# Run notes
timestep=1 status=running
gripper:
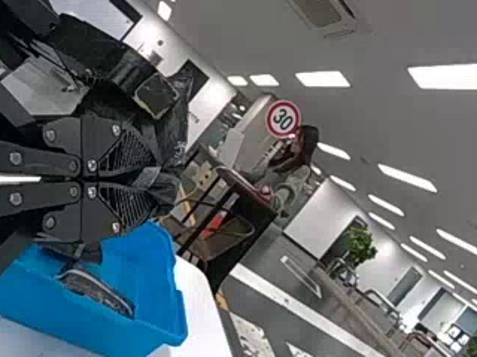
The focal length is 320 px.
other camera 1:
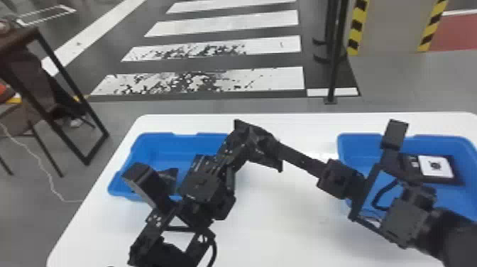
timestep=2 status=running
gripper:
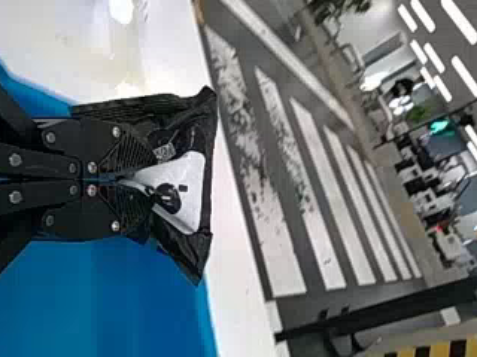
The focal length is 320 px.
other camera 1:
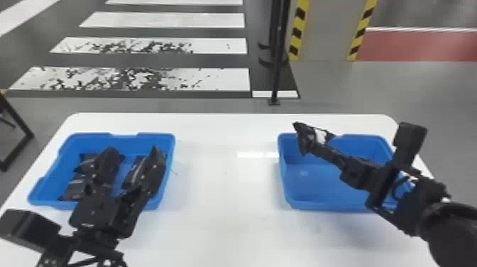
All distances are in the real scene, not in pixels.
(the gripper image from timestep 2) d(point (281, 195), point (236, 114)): 2.4 ft
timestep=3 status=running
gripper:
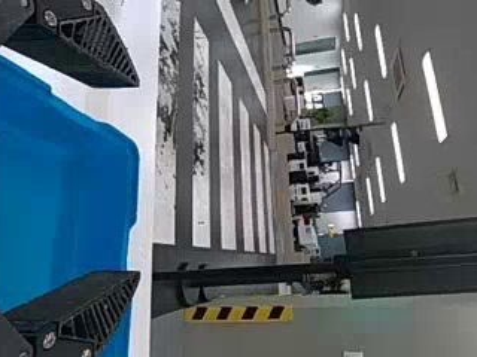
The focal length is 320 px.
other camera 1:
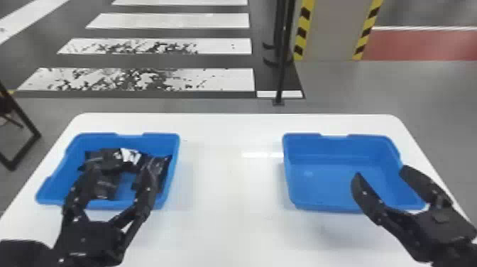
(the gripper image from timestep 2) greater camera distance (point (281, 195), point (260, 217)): Point (281, 195)
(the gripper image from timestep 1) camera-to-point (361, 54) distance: 10.4 ft
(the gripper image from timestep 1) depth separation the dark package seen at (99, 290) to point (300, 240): 19.5 ft
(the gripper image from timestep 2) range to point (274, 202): 7.7 ft
